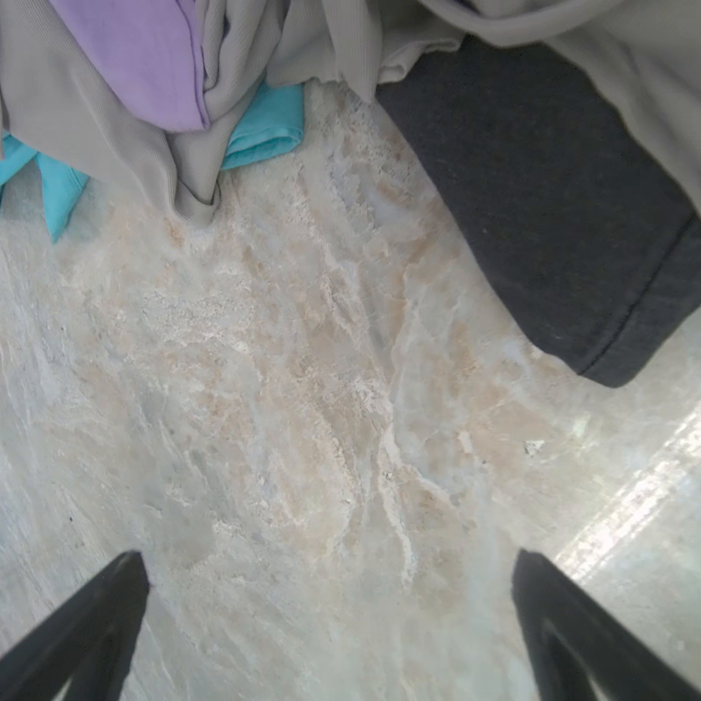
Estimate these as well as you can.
Is the cloth near (595, 249) on the gripper's line, within 4.4 centimeters? Return a boolean.
=> False
Tell me the horizontal and vertical moves to align the end effector with the drawstring. Use centimetres.
=> right: 5.0, then up: 11.0
Along the approach vector, what's the offset from the TCP to the drawstring (centimetres)? Digits only.
=> 5.5
